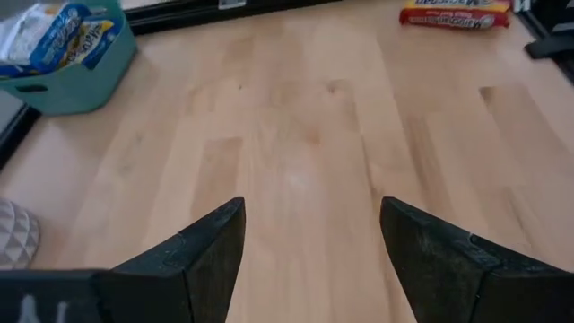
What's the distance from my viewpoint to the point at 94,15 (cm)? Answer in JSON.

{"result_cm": 45.4}

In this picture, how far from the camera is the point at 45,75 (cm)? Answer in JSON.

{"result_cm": 36.9}

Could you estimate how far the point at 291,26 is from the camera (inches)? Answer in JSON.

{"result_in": 18.7}

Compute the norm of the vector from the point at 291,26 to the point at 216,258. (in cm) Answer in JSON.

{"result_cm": 47.3}

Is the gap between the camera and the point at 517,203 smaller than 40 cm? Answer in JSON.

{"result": true}

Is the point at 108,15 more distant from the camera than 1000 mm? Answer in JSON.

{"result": false}

